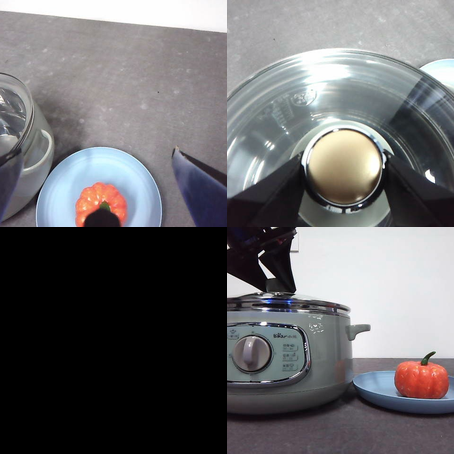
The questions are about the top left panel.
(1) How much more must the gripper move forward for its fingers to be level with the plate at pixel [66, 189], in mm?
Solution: Roughly 190 millimeters
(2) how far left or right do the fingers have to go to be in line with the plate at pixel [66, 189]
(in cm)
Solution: Left by 5.5 centimeters
